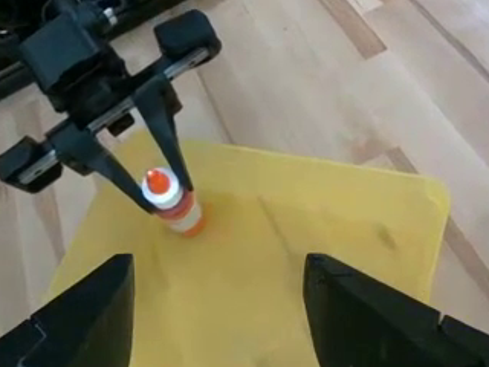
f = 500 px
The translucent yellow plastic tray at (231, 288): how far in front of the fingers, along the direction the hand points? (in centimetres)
25.1 centimetres ahead.
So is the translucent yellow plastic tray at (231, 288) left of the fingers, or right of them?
Right, that's it.
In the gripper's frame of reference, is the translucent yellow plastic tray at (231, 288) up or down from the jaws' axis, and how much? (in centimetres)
Move 15.3 centimetres down.
